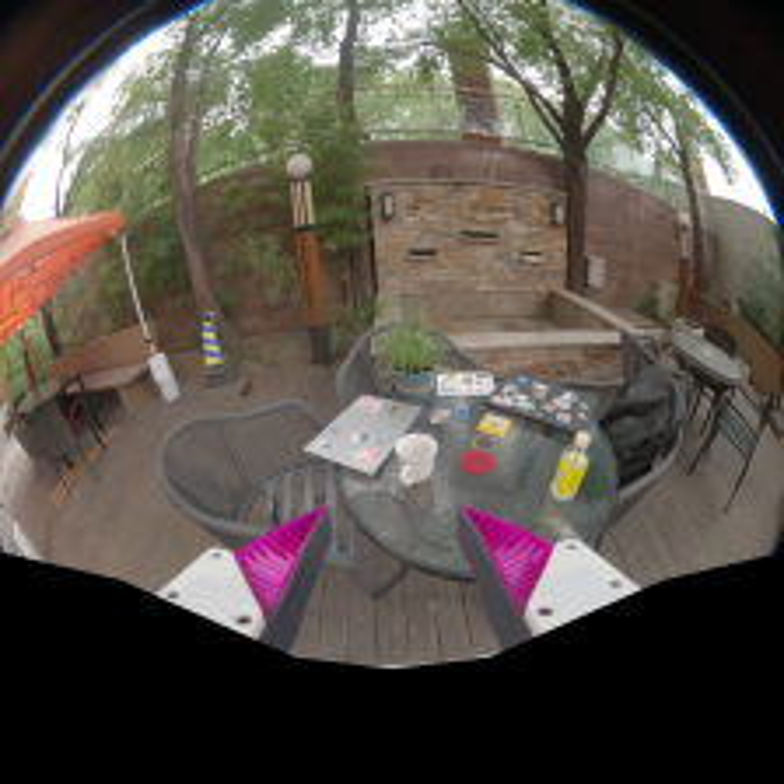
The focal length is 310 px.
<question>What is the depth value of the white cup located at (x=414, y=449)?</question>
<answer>Estimated at 71.1 centimeters.</answer>
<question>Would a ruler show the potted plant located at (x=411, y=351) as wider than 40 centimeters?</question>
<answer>No</answer>
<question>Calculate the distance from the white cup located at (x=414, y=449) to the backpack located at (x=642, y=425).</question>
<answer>approx 77.2 centimeters</answer>
